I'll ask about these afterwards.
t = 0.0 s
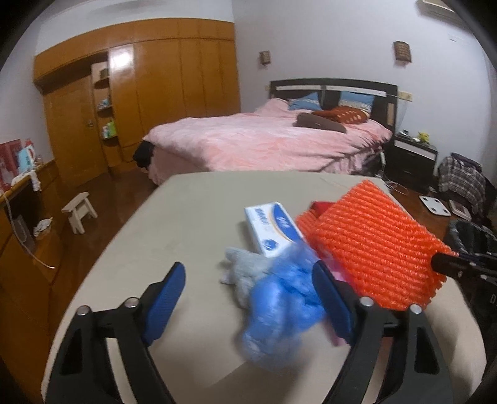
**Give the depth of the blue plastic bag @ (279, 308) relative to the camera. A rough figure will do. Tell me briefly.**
13 cm, roughly.

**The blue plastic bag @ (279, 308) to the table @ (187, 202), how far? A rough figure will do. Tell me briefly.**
~30 cm

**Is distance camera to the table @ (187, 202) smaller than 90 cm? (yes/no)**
yes

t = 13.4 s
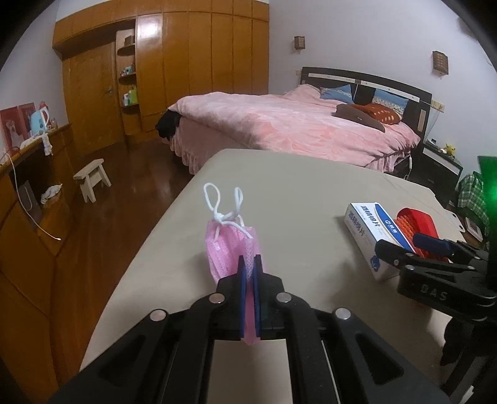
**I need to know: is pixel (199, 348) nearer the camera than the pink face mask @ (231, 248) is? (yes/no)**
yes

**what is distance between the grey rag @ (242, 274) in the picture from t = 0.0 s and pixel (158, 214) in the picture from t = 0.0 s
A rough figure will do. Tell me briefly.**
Somewhere around 25 cm.

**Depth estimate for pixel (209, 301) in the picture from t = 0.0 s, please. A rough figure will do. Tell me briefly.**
19 cm, roughly.

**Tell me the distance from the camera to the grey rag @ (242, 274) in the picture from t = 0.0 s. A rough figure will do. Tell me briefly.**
Its depth is about 17 cm.

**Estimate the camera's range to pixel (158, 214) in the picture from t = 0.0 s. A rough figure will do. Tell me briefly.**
It's 34 cm away.

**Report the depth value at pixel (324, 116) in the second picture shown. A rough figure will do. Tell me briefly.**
I'd estimate 81 cm.

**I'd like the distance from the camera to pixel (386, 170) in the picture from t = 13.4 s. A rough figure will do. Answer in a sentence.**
The camera is 93 cm from pixel (386, 170) in the picture from t = 13.4 s.

